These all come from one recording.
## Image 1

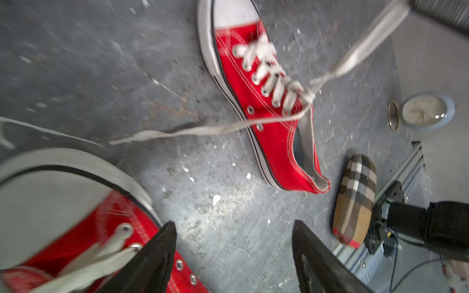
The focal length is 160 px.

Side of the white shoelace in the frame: left.
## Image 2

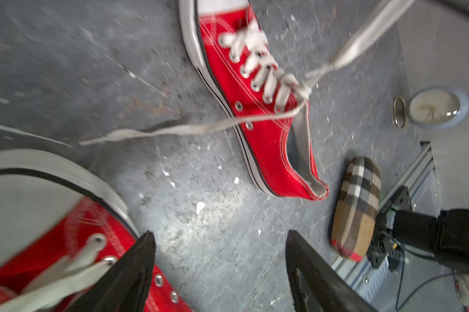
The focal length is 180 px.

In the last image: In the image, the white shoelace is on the left.
